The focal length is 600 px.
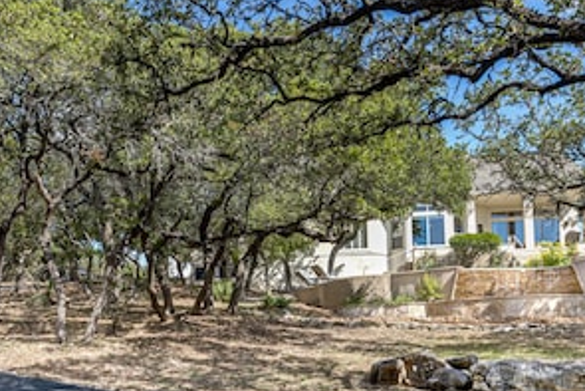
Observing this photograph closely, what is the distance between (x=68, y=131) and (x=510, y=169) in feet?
27.9

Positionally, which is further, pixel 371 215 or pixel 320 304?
pixel 320 304

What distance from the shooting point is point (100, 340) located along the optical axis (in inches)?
515

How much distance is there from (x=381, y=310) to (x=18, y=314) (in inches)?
462

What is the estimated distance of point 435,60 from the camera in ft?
20.4

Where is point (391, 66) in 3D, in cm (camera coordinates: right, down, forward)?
(99, -131, 668)

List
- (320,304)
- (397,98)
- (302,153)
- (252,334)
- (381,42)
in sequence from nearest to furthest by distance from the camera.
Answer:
(381,42)
(397,98)
(302,153)
(252,334)
(320,304)

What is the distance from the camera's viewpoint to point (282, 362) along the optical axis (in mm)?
11271

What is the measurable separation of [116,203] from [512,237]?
22.2 m

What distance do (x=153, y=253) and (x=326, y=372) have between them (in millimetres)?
6735

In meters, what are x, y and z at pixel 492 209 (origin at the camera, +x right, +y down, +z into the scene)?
(9.77, 0.88, 31.76)

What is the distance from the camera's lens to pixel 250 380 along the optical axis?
9.44 meters

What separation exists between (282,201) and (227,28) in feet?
40.1

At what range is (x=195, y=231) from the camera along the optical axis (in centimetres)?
1773

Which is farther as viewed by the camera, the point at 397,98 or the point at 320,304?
the point at 320,304

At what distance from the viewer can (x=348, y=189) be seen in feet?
49.6

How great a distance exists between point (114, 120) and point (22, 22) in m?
2.36

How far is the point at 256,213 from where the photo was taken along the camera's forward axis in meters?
19.5

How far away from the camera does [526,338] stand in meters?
13.5

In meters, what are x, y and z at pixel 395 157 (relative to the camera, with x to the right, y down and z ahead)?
(2.20, -0.77, 13.96)

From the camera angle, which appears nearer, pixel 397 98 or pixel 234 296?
pixel 397 98

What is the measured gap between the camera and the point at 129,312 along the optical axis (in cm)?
1900

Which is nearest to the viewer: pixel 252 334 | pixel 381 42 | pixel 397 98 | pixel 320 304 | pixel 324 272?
pixel 381 42
